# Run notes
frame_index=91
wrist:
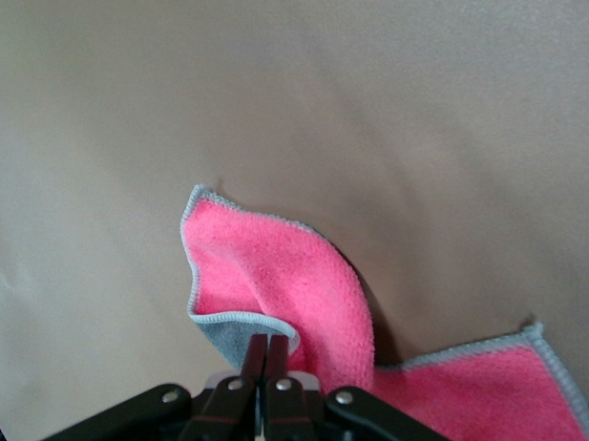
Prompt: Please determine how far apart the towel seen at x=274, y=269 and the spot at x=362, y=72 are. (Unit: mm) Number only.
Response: 99

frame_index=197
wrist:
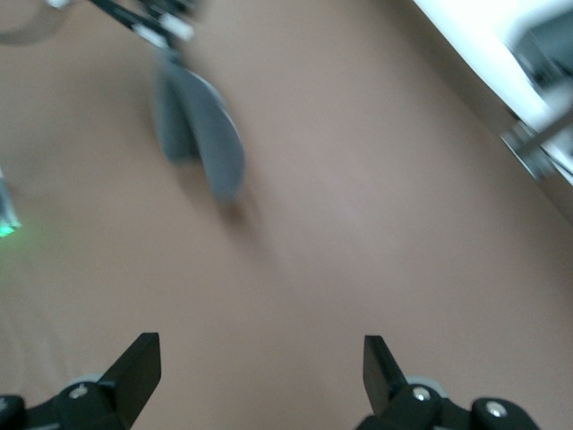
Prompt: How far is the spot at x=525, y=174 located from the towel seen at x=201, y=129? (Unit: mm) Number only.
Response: 551

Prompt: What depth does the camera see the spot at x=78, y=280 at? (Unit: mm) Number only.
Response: 676

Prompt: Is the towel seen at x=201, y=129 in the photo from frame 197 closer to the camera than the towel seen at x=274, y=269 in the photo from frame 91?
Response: No

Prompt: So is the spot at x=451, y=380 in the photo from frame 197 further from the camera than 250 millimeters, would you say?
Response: Yes

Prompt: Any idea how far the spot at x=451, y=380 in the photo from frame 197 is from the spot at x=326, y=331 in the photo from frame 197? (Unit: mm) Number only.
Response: 211

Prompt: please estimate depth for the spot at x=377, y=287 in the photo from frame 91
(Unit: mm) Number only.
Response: 172

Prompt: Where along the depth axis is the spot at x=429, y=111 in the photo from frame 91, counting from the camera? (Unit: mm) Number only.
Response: 141

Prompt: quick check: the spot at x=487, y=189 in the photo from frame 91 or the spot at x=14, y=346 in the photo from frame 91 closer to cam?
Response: spot at x=487, y=189 in the photo from frame 91

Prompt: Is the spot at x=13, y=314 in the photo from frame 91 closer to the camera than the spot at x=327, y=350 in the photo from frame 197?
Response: Yes

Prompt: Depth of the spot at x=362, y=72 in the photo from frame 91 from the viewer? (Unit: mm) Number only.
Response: 150

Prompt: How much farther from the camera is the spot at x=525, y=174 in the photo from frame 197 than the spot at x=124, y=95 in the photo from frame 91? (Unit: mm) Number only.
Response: 364

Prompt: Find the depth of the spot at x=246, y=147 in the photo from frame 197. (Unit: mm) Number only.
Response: 677

